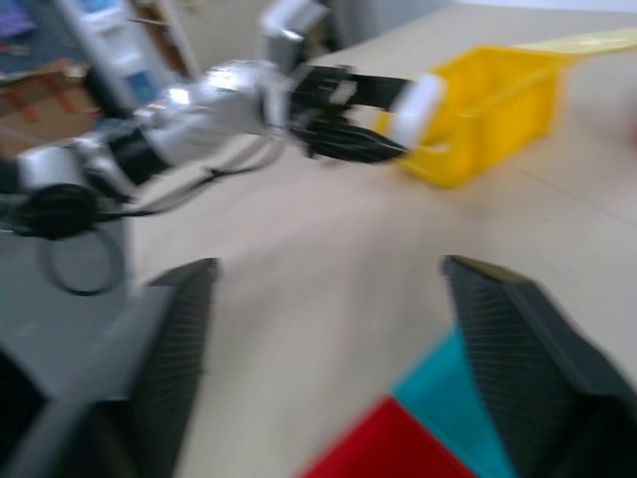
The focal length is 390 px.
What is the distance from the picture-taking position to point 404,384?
0.22m

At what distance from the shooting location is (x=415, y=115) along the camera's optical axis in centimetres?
26.3

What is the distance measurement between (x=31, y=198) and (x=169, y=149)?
0.368 ft

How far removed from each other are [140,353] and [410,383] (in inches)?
7.54

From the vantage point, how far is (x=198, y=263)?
94mm

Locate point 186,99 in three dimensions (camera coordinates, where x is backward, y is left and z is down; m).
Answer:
(-0.325, 0.105, -0.117)

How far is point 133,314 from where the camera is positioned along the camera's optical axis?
0.224 feet

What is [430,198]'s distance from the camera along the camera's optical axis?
1.286 feet

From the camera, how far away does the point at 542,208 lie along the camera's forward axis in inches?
13.38

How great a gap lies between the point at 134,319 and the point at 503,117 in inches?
14.61

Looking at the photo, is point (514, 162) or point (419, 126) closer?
point (419, 126)

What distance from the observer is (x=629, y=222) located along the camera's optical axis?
0.30 metres

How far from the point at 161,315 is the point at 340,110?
10.27 inches

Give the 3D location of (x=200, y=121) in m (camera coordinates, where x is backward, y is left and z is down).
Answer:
(-0.325, 0.093, -0.097)

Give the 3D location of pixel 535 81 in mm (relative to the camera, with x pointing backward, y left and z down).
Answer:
(-349, -201, -142)

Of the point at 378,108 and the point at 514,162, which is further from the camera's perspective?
the point at 514,162

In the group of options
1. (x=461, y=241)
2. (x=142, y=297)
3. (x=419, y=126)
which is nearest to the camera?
(x=142, y=297)

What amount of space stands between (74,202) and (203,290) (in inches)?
11.53

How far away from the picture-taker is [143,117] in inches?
13.26

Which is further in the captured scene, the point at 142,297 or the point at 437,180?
the point at 437,180

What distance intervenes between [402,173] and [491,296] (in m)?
0.37

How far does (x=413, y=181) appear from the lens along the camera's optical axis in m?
0.42

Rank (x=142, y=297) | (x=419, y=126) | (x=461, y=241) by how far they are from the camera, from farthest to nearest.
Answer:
(x=461, y=241), (x=419, y=126), (x=142, y=297)
